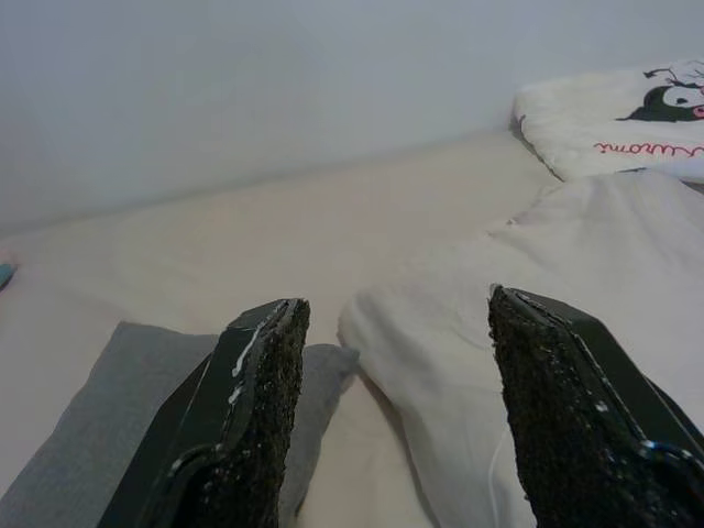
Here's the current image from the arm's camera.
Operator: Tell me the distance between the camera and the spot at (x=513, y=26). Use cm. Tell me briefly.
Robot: Looks like 80.4 cm.
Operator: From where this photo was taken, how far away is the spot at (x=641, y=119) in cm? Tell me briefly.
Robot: Roughly 77.4 cm.
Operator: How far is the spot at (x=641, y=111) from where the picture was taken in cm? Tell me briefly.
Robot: Its depth is about 79.0 cm.
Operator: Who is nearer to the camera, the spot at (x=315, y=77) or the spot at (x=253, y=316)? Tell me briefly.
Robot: The spot at (x=253, y=316), by the look of it.
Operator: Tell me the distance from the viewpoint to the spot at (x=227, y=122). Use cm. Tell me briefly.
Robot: Around 82.5 cm.
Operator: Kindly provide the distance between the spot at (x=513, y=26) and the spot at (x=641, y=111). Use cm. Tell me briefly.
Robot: Close to 27.4 cm.
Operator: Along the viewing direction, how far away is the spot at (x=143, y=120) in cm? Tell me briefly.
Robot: Depth: 80.6 cm.
